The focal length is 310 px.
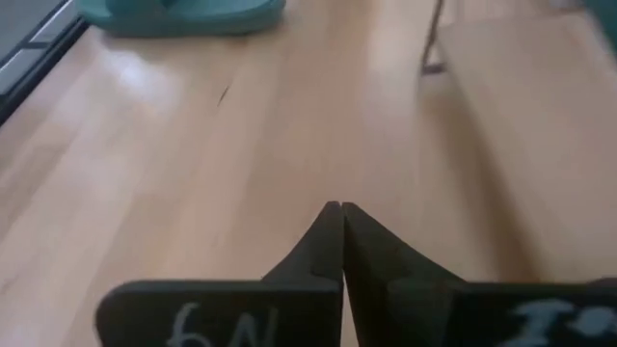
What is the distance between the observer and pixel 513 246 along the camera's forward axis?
216 mm

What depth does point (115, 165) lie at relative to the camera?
0.29 meters

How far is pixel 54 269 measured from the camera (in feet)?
0.77

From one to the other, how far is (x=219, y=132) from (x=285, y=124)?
0.06 m

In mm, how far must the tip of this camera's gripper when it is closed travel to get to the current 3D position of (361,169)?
157

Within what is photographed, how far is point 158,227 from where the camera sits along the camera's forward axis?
24.7 centimetres

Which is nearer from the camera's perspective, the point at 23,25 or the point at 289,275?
the point at 289,275

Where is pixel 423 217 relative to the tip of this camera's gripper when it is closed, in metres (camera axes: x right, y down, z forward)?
(0.075, 0.015, 0.124)

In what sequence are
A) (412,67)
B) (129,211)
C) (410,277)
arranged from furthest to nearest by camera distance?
1. (412,67)
2. (129,211)
3. (410,277)

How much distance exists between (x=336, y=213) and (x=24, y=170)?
337 millimetres

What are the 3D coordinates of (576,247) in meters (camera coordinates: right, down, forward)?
(0.145, 0.041, 0.170)

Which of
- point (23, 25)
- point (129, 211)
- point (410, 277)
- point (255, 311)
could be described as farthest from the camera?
point (23, 25)

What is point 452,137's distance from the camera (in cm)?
27.1

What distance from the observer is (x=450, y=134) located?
273 mm

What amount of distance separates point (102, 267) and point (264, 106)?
0.626ft

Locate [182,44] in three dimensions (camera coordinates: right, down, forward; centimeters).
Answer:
(-15.2, -15.4, 38.1)

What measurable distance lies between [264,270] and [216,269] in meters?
0.04

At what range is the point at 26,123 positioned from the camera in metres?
0.33

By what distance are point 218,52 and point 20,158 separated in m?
0.22

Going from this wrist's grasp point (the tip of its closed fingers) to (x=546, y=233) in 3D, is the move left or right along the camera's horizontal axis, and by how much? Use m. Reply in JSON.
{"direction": "right", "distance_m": 0.123}

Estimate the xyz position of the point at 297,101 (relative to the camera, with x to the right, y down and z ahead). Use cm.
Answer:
(-1.1, -6.9, 31.1)

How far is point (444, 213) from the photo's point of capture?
0.23 metres

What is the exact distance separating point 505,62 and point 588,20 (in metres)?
0.10

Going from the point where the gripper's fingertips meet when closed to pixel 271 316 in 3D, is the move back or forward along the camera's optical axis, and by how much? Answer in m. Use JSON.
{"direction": "back", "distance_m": 0.073}

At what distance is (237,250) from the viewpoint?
0.23 meters

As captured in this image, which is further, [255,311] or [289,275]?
[289,275]

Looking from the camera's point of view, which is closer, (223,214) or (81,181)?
(223,214)
